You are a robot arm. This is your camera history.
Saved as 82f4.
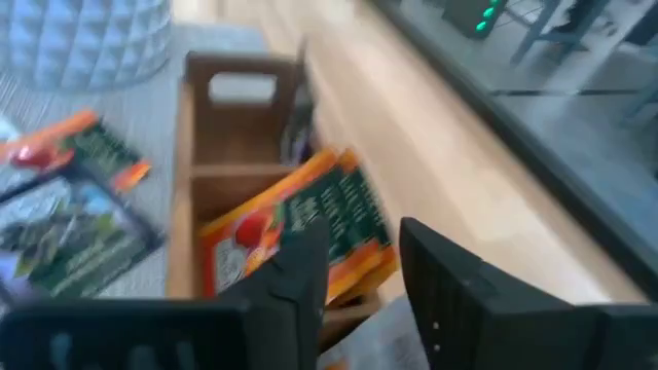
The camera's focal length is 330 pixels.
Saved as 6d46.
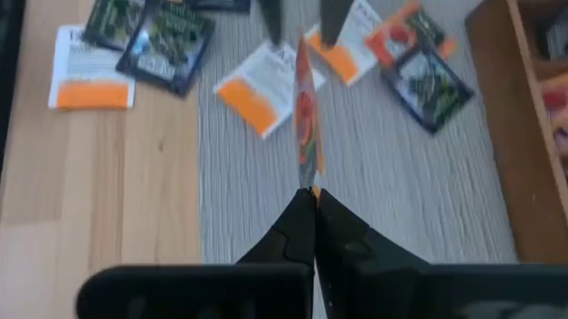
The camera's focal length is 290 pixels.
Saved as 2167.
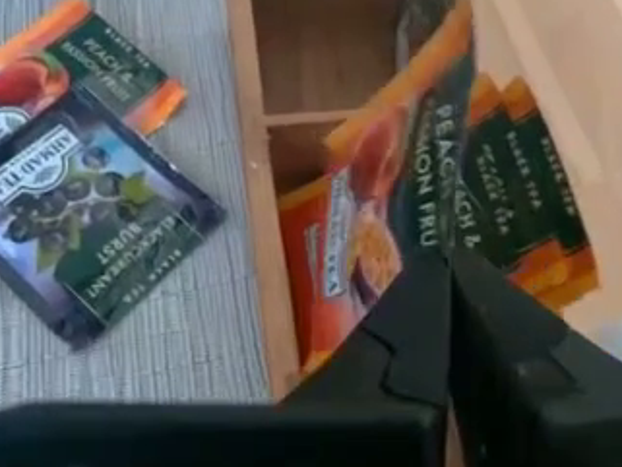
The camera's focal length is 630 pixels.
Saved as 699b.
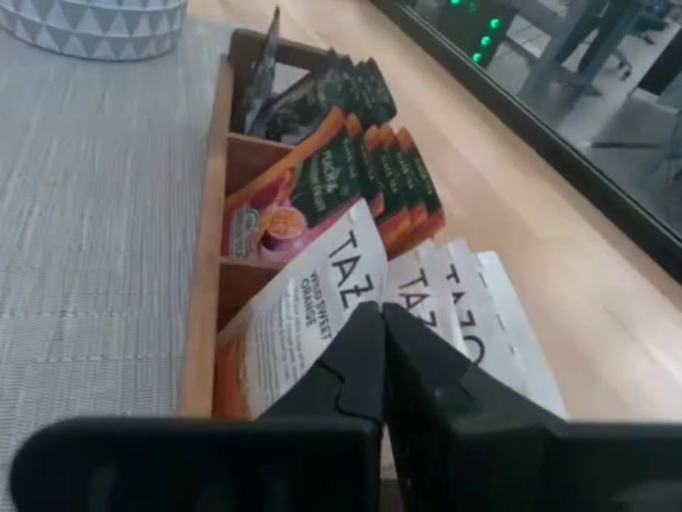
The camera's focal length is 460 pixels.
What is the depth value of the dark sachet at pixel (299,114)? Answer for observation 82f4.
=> roughly 7.7 inches
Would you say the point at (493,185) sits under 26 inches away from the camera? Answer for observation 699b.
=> yes
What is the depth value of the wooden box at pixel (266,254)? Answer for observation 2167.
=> roughly 6.7 inches
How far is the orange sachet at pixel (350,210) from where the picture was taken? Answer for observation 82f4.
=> roughly 5.4 inches
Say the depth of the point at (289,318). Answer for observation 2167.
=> roughly 6.4 inches
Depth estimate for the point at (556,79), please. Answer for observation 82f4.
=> roughly 106.1 inches
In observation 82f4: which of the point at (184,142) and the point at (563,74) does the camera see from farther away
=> the point at (563,74)
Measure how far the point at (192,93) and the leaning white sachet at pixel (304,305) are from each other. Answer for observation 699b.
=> roughly 9.2 inches
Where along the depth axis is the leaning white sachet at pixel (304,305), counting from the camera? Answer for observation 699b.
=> roughly 5.2 inches
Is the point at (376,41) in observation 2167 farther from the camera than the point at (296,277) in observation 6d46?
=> yes
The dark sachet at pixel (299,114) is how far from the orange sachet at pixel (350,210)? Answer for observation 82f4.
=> roughly 3.1 inches
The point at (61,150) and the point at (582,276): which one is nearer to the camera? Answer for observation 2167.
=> the point at (582,276)
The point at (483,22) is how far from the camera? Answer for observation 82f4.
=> roughly 112.5 inches
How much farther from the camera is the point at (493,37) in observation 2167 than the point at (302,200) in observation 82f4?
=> 4.6 inches
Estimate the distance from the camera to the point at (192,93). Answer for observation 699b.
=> roughly 12.1 inches
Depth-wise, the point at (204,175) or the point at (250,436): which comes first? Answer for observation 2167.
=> the point at (250,436)
